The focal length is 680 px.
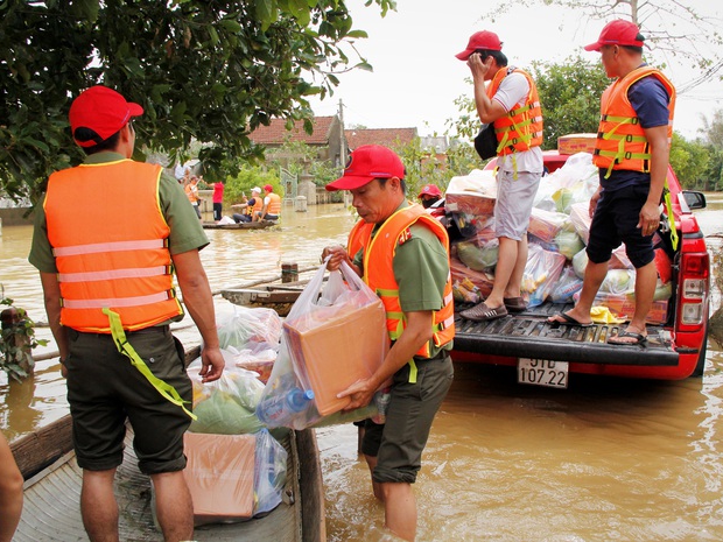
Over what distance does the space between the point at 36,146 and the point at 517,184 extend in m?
3.20

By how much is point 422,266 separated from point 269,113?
234 cm

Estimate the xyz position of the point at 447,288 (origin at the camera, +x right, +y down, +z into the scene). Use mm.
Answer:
(376, 77, 2993)

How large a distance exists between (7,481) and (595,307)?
3.98 meters

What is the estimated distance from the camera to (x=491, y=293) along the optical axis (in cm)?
512

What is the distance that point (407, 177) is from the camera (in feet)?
36.5

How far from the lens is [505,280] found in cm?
501

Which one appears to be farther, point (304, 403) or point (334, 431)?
point (334, 431)

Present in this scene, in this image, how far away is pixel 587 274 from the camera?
4745 mm

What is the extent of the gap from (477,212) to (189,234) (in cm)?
318

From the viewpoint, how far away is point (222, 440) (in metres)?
3.40

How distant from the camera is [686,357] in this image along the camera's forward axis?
4.41m

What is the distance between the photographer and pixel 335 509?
3755 millimetres

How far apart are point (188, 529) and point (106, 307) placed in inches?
38.4

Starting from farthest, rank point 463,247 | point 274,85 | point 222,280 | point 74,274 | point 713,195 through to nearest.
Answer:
point 713,195, point 222,280, point 463,247, point 274,85, point 74,274

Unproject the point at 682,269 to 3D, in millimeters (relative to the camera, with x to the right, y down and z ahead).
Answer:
(2087, -8, 4407)

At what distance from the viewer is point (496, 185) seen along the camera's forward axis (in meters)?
5.44

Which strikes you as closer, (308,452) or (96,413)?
(96,413)

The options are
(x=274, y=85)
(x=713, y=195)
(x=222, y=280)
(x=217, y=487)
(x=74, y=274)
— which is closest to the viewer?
(x=74, y=274)

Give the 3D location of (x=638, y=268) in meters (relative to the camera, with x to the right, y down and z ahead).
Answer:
(1.81, -0.02, 4.43)

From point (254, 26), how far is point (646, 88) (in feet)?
7.98

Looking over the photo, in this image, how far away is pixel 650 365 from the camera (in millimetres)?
4271

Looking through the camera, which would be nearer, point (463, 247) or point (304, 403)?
point (304, 403)
